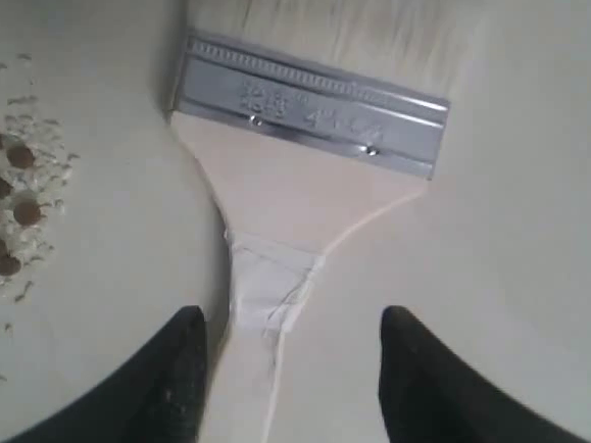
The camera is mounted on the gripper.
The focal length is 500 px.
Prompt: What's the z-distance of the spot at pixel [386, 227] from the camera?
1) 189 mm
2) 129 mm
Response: 1

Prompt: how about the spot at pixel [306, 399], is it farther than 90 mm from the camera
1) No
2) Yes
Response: 2

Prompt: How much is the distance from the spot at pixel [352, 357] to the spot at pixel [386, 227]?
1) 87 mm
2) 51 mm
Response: 2

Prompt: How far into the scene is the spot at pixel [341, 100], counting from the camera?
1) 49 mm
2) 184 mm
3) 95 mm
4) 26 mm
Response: 2

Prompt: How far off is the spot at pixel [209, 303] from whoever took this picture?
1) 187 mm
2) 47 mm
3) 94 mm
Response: 1

